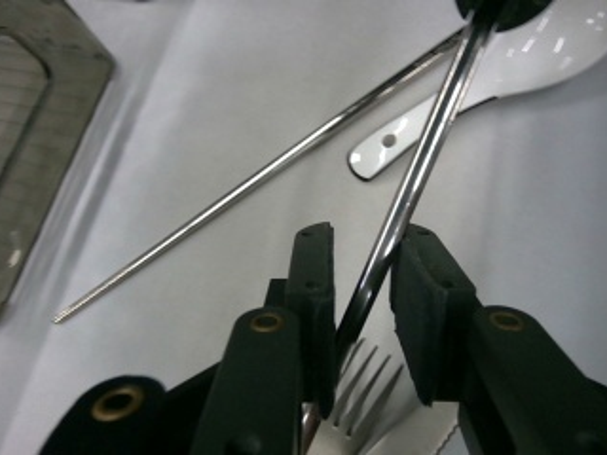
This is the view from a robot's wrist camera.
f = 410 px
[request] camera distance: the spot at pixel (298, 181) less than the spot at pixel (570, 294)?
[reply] no
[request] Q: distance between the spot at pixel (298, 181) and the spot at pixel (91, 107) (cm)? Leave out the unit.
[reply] 11.6
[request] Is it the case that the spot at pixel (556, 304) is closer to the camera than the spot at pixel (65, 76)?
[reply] yes
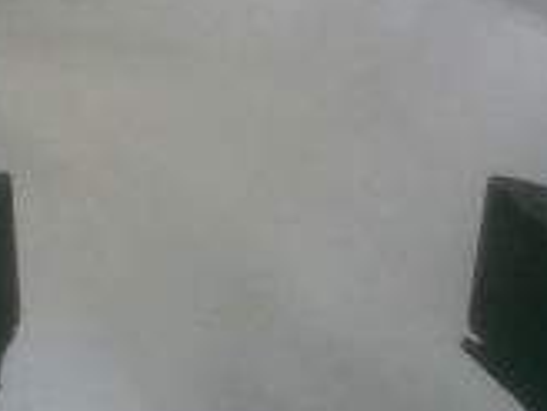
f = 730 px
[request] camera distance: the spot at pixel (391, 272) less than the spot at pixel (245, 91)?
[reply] yes
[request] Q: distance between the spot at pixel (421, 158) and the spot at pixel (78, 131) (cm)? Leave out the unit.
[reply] 9.7
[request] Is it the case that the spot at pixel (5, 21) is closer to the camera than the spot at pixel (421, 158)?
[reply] no
